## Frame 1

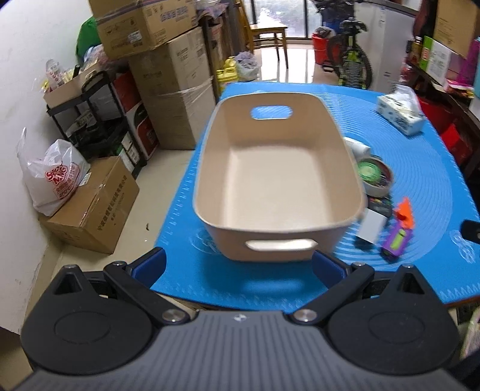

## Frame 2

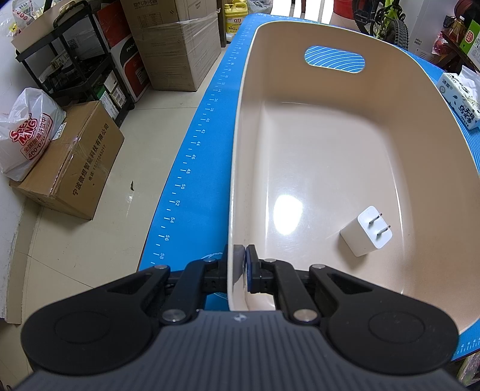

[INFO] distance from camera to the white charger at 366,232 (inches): 7
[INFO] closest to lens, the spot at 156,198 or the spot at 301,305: spot at 301,305
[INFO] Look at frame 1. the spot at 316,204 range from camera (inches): 15
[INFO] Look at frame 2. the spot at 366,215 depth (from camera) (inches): 7
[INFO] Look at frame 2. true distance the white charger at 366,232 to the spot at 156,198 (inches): 28
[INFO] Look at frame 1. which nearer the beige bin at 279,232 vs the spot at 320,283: beige bin at 279,232
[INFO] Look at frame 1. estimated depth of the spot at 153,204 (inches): 40
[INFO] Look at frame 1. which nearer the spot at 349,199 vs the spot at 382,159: spot at 349,199
